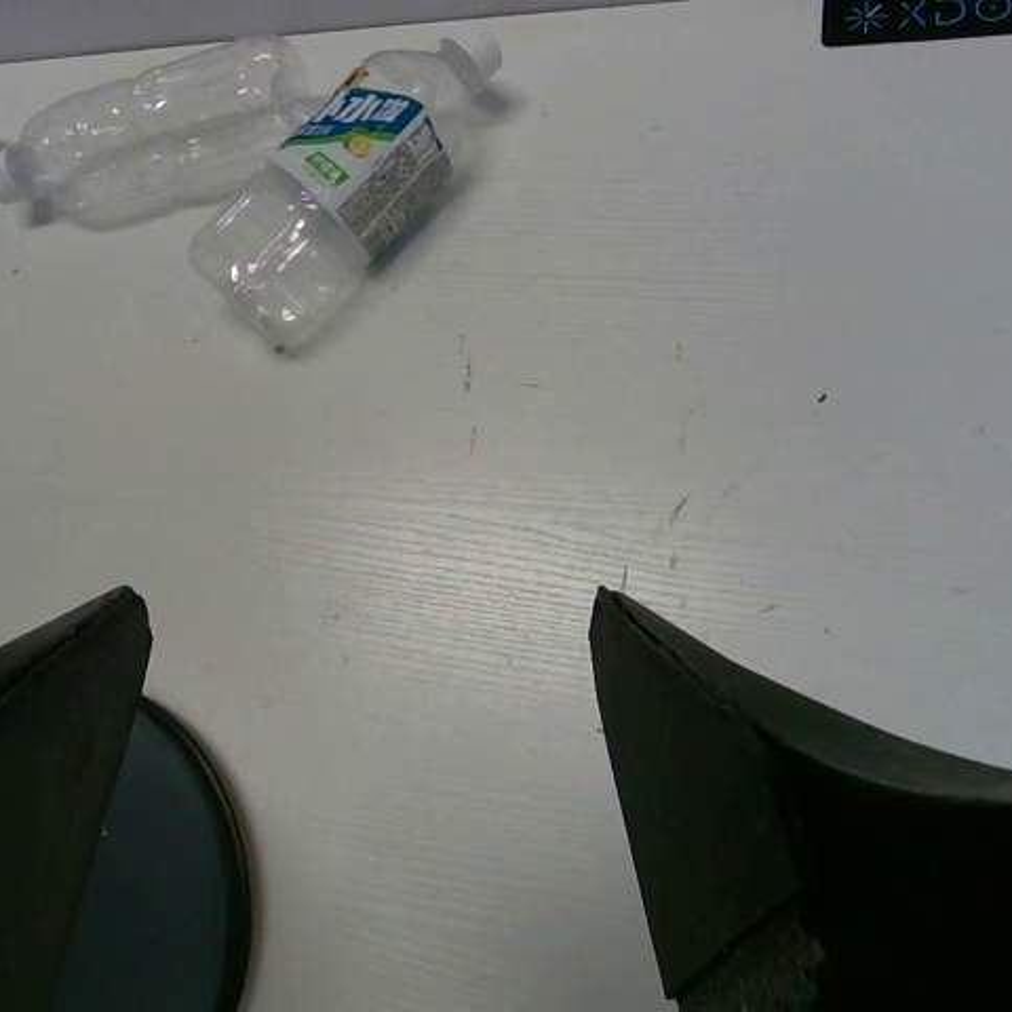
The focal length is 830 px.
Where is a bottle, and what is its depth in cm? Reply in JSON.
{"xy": [123, 152], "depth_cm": 53.7}
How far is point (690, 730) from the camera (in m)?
0.100
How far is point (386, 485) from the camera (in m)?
0.431
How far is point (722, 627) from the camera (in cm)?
37.0
